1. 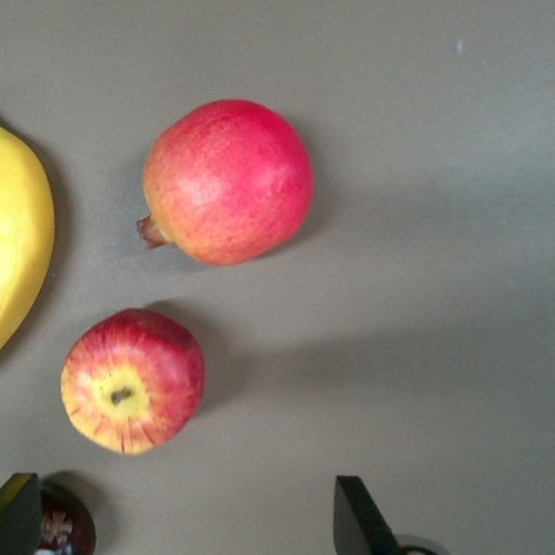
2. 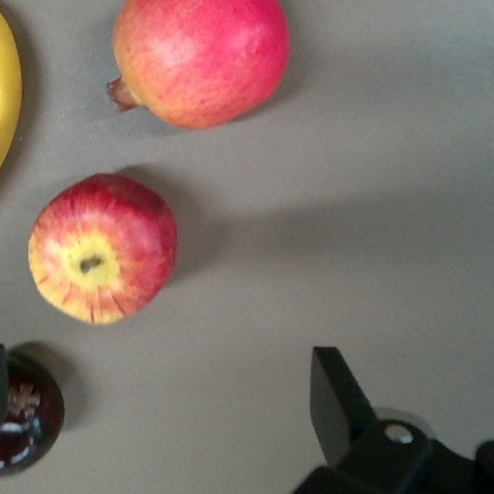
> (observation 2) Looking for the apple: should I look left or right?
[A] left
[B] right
A
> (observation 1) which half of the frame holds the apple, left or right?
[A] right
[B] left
B
